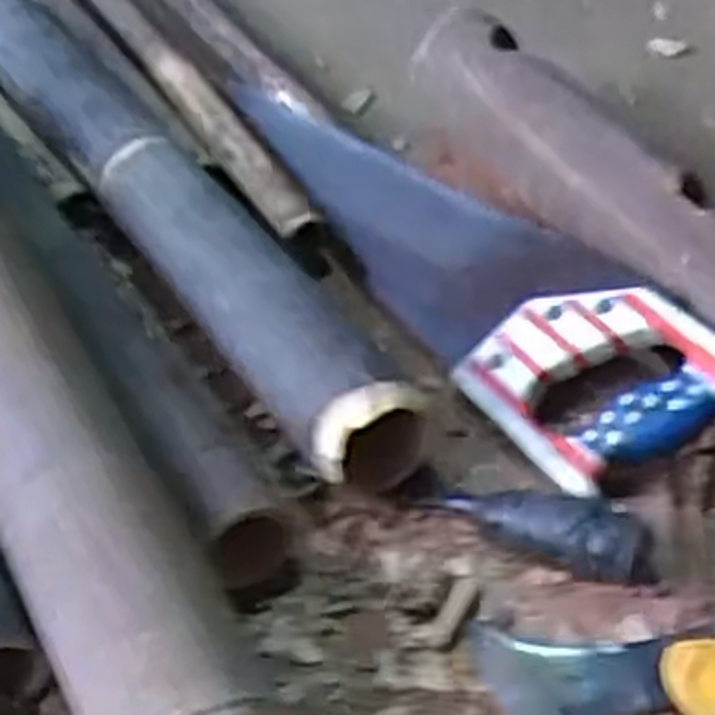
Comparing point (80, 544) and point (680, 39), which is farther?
point (680, 39)

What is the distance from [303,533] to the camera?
2.132 ft

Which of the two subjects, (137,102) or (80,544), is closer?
(80,544)

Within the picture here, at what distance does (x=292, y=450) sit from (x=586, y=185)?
0.24m

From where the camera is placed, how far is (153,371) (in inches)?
28.26

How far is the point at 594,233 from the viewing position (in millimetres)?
732

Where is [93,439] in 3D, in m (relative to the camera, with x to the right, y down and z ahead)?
(-0.120, 0.038, 0.581)

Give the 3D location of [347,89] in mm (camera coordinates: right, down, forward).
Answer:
(-8, -215, 1020)

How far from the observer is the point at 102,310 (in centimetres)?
74.8

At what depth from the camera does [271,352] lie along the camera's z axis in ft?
2.22

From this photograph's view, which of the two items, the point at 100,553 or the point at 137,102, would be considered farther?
the point at 137,102

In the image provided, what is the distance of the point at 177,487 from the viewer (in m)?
0.60

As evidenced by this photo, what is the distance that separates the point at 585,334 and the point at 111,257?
32.7 cm

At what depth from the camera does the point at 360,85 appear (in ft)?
3.36

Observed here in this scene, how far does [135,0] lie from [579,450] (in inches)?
25.51

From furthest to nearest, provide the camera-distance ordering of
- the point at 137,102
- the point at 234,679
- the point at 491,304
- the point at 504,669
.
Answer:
the point at 137,102, the point at 491,304, the point at 504,669, the point at 234,679

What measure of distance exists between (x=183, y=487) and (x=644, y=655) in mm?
229

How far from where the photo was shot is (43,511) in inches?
22.43

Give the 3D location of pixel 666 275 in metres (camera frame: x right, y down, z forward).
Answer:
(0.171, -0.046, 0.692)

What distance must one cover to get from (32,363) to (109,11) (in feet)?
1.82

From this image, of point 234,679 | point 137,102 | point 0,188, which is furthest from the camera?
point 137,102

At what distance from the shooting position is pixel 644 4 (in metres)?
1.07

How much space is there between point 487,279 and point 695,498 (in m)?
0.18
